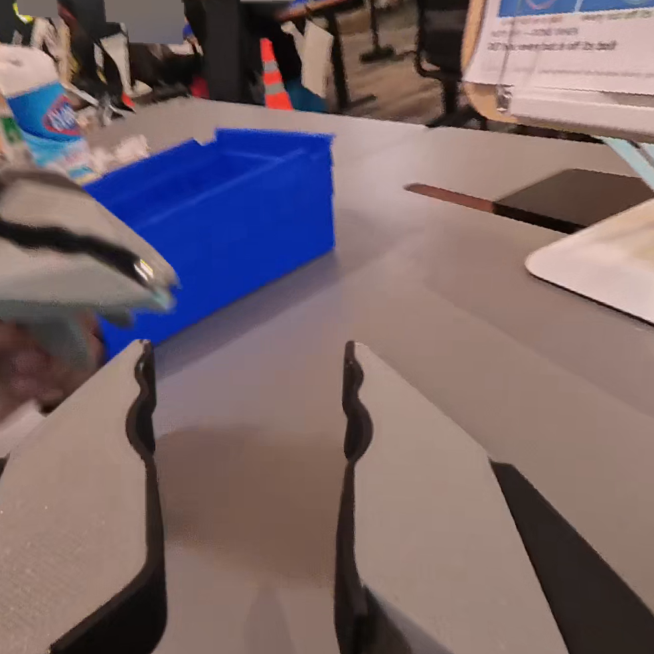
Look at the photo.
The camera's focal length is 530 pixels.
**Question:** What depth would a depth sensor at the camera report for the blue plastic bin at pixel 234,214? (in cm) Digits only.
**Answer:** 45.3

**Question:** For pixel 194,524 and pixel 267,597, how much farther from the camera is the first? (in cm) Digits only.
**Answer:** 4.3

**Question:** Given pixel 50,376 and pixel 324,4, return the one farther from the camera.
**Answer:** pixel 324,4

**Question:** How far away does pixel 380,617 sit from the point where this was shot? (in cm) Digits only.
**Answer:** 6.6

